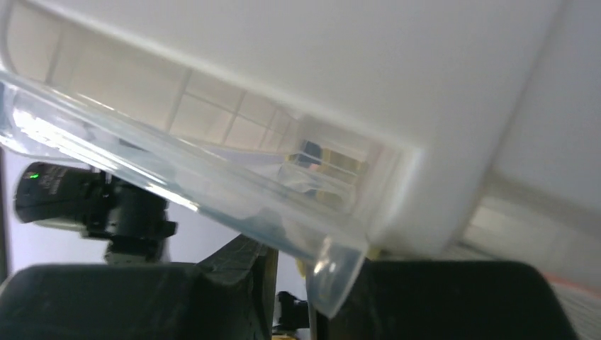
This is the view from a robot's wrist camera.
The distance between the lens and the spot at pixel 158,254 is 331 mm.
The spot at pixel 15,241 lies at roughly 960 mm from the camera.
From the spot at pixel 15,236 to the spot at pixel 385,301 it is 1302 mm.
